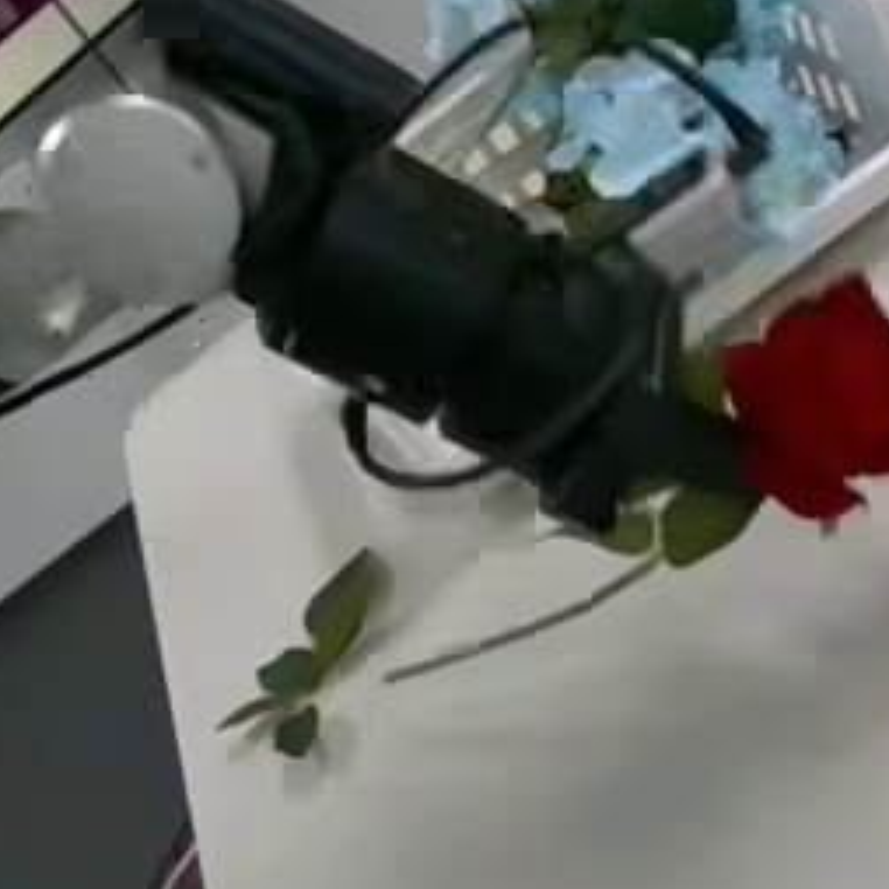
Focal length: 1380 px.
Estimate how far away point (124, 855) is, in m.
2.05
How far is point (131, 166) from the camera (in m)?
0.43
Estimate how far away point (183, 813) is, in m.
2.05
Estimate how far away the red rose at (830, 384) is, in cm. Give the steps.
True size: about 6.8 cm
Edge pixels: (792, 308), (875, 473)
Apparent size = sqrt((875 - 792)^2 + (473 - 308)^2) = 185 px
Distance = focal length * true size / apparent size = 1380 * 6.8 / 185 = 50.7 cm
